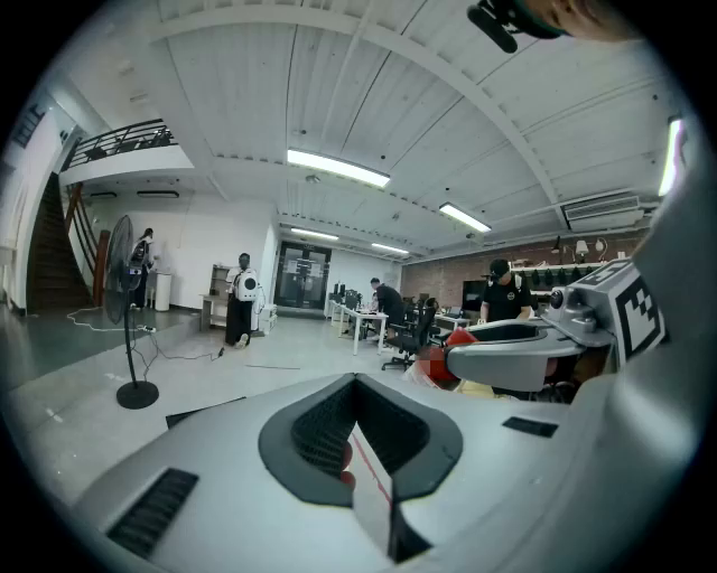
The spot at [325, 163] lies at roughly 1615 mm from the camera.
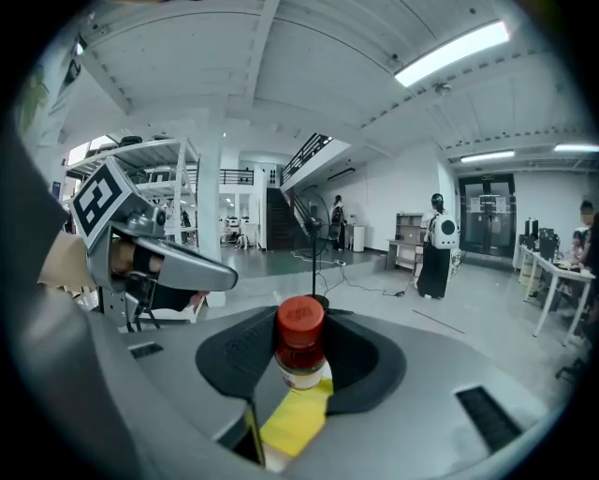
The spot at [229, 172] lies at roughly 6609 mm from the camera.
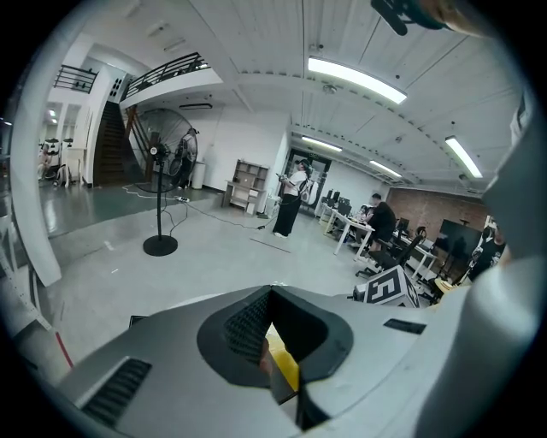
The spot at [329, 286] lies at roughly 1519 mm from the camera.
